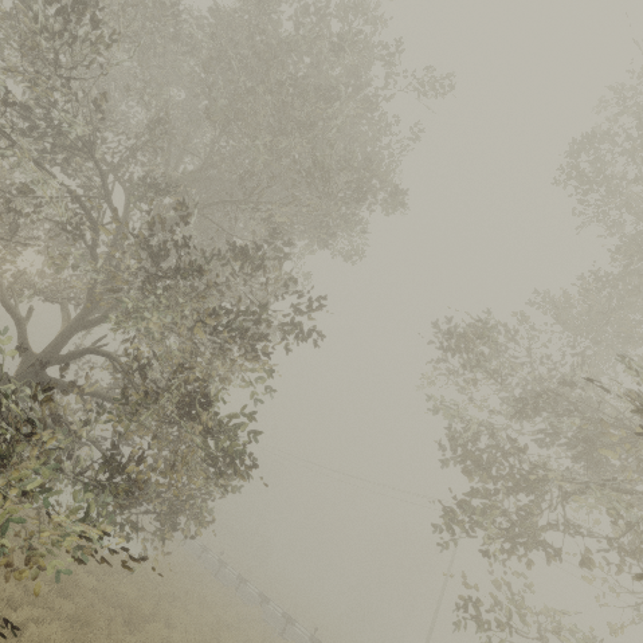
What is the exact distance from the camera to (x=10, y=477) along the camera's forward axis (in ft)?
16.6

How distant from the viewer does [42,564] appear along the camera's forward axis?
5271 mm

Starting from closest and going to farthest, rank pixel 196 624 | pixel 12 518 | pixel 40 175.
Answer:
1. pixel 12 518
2. pixel 40 175
3. pixel 196 624

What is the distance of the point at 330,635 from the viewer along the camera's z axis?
108 feet

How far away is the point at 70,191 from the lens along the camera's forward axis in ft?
27.3

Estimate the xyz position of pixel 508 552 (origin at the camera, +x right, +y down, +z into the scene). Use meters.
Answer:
(3.98, 4.95, 10.46)

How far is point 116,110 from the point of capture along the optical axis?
12.8 m

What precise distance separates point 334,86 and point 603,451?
865 cm

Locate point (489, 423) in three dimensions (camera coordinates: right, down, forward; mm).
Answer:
(4096, 2446, 11554)

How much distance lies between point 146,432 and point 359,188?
26.3 feet

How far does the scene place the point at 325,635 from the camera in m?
33.9

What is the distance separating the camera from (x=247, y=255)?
8470 millimetres

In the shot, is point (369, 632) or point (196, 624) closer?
point (196, 624)

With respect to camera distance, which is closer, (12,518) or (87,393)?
(12,518)

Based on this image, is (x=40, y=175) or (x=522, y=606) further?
(x=522, y=606)

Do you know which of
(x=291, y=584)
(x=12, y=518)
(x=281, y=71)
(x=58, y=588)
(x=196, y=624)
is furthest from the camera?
(x=291, y=584)

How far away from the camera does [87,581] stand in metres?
12.7

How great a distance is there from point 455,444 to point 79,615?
9.45 meters
